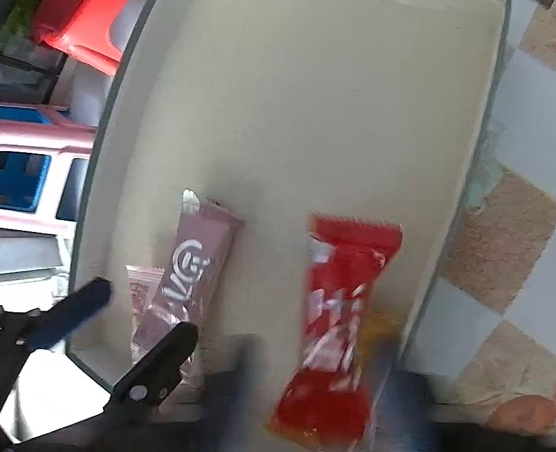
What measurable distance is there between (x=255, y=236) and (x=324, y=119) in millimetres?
72

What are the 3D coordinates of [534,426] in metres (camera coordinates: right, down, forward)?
(0.137, 0.108, 0.140)

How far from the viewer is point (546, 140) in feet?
0.475

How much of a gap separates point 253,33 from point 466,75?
126 mm

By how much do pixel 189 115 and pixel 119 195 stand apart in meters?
0.075

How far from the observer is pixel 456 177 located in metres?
0.159

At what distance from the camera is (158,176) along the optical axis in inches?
8.87

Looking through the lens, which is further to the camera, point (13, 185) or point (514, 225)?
point (13, 185)

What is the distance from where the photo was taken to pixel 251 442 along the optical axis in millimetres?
198

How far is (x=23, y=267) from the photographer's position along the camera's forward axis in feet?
3.156

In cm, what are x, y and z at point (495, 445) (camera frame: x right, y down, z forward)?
(4.7, 4.9, 6.0)

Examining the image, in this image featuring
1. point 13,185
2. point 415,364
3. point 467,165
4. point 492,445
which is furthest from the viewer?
point 13,185

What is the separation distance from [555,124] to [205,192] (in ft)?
0.646

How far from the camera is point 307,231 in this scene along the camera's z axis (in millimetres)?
187

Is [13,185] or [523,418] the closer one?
[523,418]

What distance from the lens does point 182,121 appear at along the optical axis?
8.60 inches

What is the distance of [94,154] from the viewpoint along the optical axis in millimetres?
208

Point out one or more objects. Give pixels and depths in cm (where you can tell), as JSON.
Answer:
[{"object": "red snack packet", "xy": [343, 319]}, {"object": "tray", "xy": [498, 40], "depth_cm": 12.6}]
